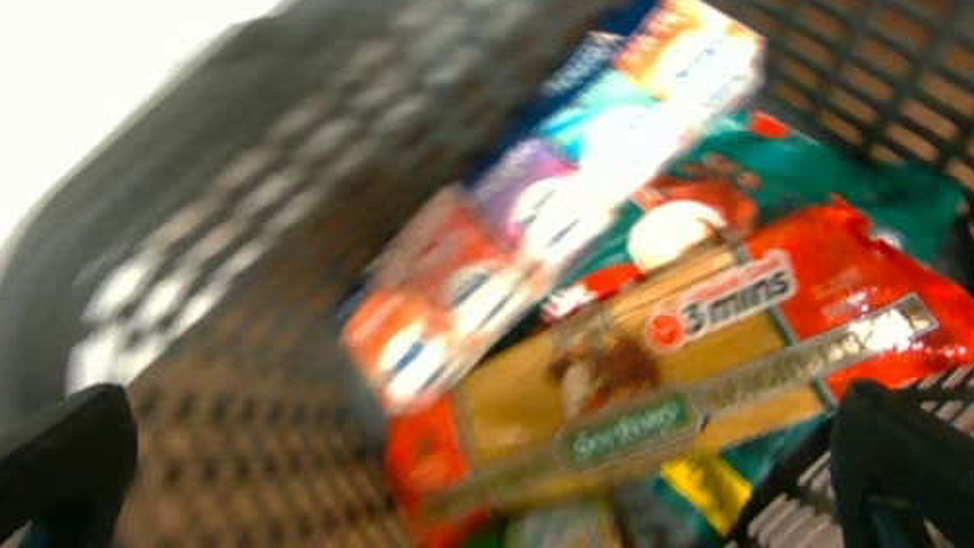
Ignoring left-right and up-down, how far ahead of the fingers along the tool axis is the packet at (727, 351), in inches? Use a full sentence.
For the fingertips to be even with the packet at (727, 351), the arm must advance 6.7 in.

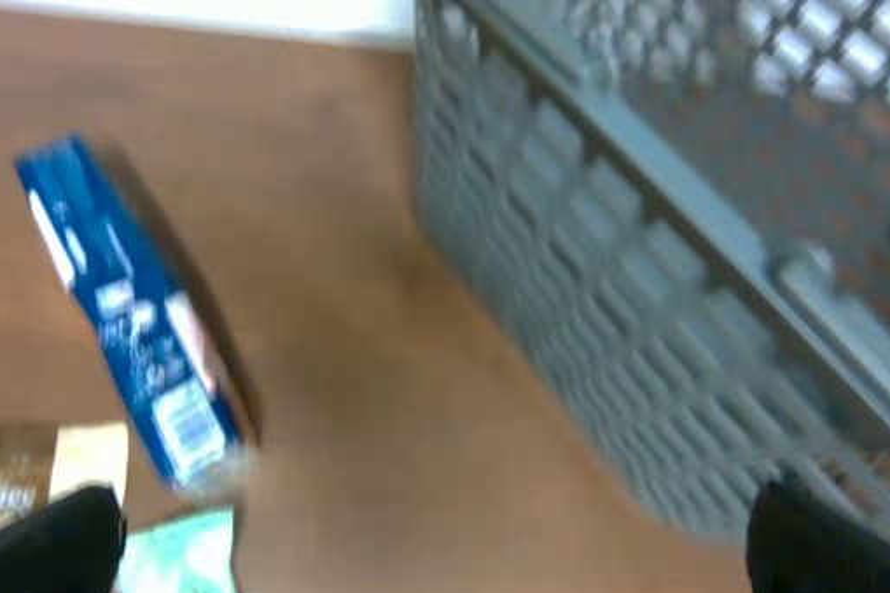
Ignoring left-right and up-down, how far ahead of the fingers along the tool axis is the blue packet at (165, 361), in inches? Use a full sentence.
For the fingertips to be even with the blue packet at (165, 361), the arm must advance 9.4 in.

